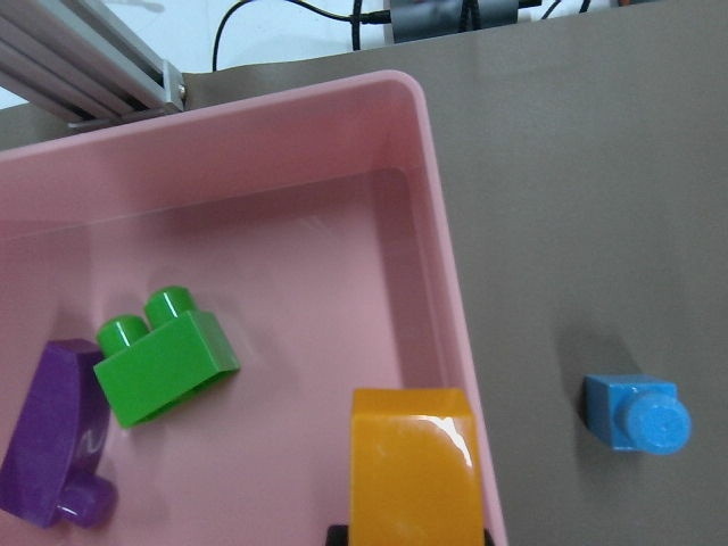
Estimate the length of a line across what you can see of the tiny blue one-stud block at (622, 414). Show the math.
Actual size ≈ 5.4 cm
Edge pixels: (581, 414), (689, 414)
Apparent size = 689 − 581 = 108 px
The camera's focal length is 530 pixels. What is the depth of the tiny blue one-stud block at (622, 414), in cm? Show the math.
Depth = focal length × actual size / apparent size = 530 × 5.4 / 108 = 26.5 cm
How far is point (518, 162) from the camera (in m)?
0.302
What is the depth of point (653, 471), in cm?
27.8
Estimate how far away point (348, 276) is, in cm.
30.6
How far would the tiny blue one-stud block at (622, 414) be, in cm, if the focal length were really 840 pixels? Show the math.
Depth = focal length × actual size / apparent size = 840 × 5.4 / 108 = 42.0 cm
